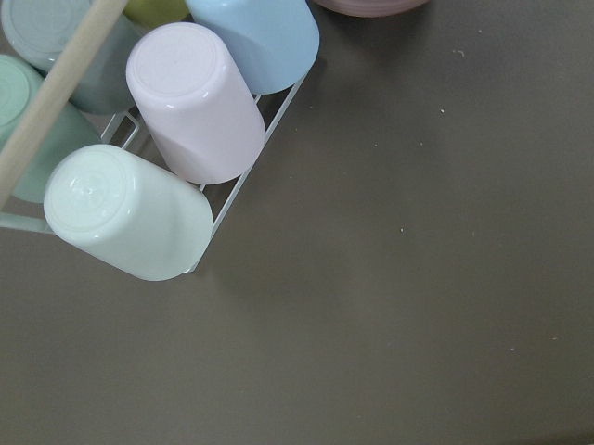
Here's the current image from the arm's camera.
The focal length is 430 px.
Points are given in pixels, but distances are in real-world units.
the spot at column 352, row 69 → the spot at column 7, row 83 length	26 cm.
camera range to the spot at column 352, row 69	39 cm.
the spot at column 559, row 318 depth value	36 cm.
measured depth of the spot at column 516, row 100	37 cm.
